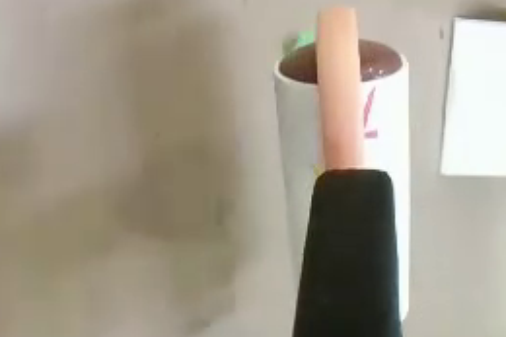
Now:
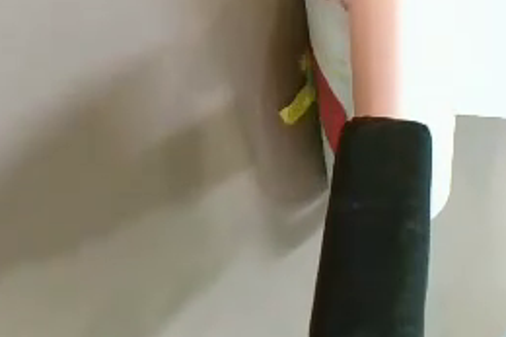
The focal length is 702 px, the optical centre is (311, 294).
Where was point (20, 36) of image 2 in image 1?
[252, 114]
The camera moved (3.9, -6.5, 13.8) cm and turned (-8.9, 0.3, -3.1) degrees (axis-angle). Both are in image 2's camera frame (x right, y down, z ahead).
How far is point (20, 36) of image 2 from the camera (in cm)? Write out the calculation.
Same point in image 1: (252, 114)
Lens distortion: too large to triangulate
Depth: about 12.9 cm
